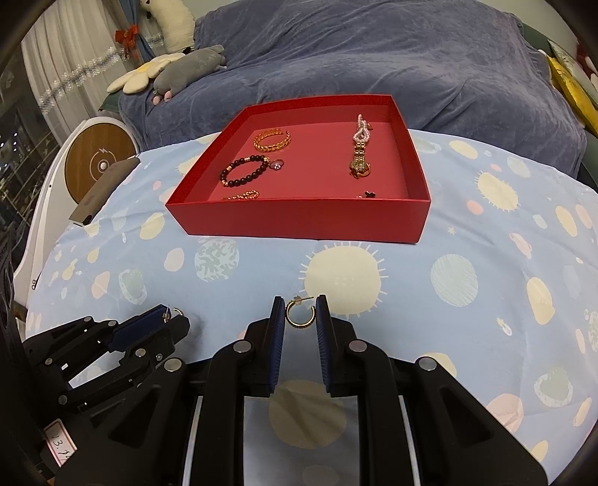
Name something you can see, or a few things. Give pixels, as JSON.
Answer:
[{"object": "smooth gold hoop earring", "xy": [299, 313]}]

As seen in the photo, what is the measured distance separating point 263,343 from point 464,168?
299mm

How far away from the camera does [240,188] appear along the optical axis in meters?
0.271

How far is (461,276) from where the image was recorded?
15.6 centimetres

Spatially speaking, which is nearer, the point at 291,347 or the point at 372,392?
the point at 372,392

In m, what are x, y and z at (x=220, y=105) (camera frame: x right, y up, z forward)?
(-0.310, 0.538, 0.749)

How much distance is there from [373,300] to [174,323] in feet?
0.473

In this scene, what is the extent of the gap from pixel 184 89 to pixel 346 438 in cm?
127.8

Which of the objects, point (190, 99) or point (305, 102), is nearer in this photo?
point (305, 102)

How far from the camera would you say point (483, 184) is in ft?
0.683

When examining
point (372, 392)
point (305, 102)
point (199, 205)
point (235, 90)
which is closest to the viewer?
point (372, 392)

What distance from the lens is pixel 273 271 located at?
193 mm

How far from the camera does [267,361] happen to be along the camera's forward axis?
0.241 feet

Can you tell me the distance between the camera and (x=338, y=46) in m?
0.732

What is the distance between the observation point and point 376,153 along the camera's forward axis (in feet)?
0.863

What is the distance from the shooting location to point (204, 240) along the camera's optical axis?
8.97 inches

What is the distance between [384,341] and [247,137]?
356mm

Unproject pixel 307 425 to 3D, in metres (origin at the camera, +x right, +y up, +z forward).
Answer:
(0.005, -0.120, 0.116)
